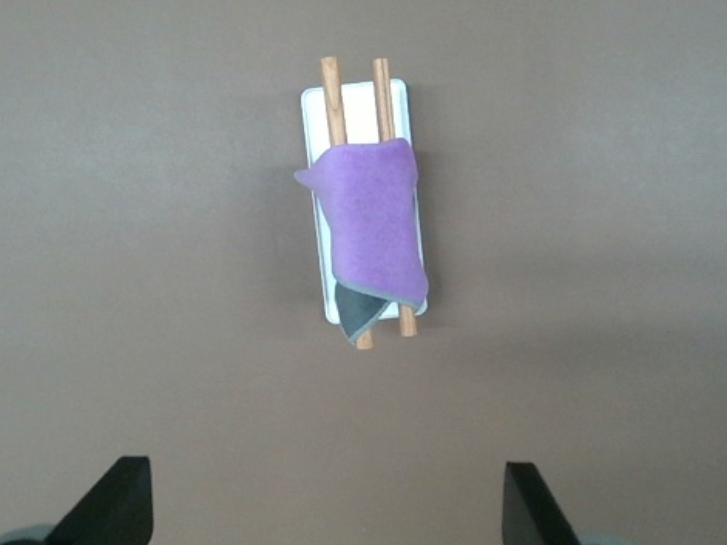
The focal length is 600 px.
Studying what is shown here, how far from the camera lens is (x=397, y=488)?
25.87 inches

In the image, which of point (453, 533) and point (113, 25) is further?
point (453, 533)

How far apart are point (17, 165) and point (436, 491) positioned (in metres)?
0.563

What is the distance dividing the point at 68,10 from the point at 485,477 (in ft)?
2.149

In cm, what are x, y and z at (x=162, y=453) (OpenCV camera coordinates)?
(-21.9, 19.8, 65.5)

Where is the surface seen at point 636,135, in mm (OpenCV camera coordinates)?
(280, -141, 608)

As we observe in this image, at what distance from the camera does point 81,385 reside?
64.6cm

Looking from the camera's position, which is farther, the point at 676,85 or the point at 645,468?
the point at 645,468

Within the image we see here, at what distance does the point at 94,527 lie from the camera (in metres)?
0.119

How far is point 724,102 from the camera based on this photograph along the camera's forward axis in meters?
0.603

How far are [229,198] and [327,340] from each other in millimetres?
181

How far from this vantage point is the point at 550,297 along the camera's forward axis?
63.0cm

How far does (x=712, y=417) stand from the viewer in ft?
2.111

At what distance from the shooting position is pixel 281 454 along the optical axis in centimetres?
65.4

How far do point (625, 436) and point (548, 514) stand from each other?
594mm

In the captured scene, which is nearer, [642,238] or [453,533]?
[642,238]

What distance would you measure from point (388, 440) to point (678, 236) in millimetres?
375

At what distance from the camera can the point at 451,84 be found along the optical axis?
0.605 m

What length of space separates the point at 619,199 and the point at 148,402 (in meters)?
0.544

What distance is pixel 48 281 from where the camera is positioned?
0.633 metres

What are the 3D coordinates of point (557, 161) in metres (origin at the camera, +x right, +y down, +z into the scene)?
(0.200, -0.114, 0.613)
